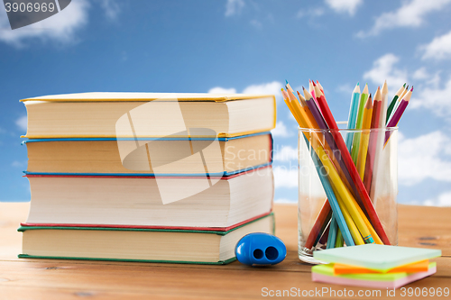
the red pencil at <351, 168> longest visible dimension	172 millimetres.
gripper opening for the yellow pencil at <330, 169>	6 millimetres.
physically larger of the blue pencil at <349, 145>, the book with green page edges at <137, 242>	The book with green page edges.
